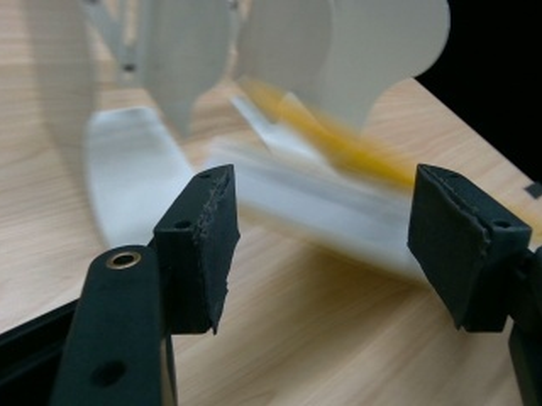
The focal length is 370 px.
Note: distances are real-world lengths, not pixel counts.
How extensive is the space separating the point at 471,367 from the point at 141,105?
351mm

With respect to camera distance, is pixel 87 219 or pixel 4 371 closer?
pixel 4 371

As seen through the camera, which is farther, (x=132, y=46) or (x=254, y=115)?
(x=254, y=115)

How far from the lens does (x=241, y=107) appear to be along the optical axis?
38.4 centimetres

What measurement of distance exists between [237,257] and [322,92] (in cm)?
21.7

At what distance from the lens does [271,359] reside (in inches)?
9.07

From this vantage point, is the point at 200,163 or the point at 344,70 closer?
the point at 200,163

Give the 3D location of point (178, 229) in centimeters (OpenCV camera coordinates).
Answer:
(-1.9, 0.5, 7.8)

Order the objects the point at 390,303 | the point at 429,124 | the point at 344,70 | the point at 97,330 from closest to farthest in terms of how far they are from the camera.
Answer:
1. the point at 97,330
2. the point at 390,303
3. the point at 344,70
4. the point at 429,124

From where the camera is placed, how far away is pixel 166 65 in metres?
0.29

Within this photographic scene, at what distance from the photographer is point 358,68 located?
35.5 cm

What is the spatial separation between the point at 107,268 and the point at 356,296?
0.23 meters

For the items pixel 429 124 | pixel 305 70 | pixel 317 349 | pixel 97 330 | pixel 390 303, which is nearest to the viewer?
pixel 97 330

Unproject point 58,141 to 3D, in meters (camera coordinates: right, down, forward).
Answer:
(-0.155, -0.045, 0.281)

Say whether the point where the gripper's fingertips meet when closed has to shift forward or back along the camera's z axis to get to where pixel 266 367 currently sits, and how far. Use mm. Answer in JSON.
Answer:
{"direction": "forward", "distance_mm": 119}

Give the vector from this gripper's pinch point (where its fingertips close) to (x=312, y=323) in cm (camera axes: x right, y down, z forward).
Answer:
(1.6, 8.9, 14.6)

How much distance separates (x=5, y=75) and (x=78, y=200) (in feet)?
0.46

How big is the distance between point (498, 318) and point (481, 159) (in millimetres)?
469

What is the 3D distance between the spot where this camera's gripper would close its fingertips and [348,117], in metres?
0.29

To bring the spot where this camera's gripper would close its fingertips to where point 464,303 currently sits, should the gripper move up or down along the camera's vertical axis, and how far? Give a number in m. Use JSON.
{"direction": "down", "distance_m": 0.028}

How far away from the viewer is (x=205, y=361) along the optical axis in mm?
219

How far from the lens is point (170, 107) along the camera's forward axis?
0.999 ft

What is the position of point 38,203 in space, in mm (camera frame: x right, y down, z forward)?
(-151, 1, 252)

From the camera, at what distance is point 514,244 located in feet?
0.24

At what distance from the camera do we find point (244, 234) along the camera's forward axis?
0.28 meters

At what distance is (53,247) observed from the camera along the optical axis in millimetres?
237

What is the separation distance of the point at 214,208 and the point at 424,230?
0.193 ft
